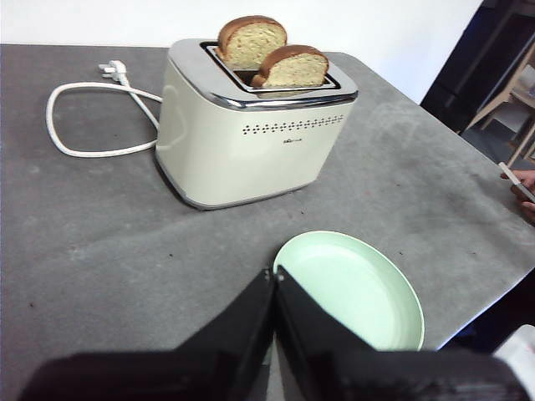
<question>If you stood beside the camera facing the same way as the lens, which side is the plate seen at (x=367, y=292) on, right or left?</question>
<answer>Right.</answer>
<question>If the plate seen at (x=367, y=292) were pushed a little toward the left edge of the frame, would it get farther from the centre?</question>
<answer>No.</answer>
